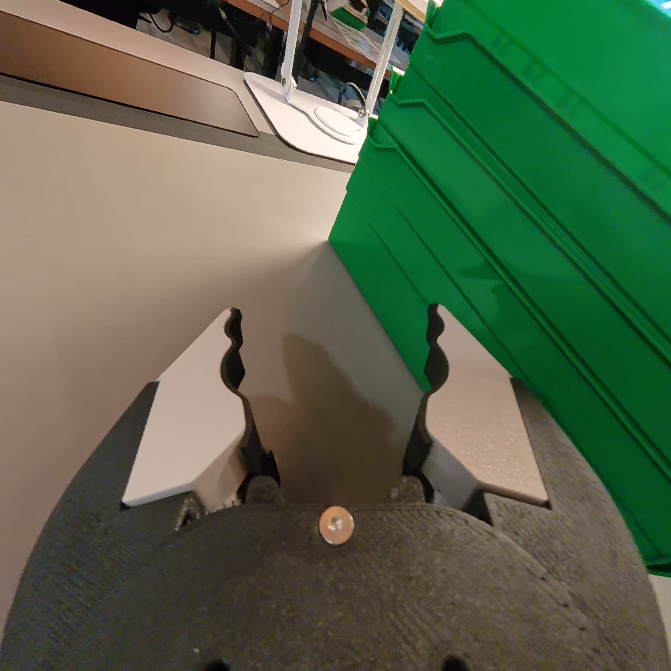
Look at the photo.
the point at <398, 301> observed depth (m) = 0.216
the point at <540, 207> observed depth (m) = 0.133
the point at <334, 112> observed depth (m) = 0.432
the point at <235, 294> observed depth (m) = 0.190
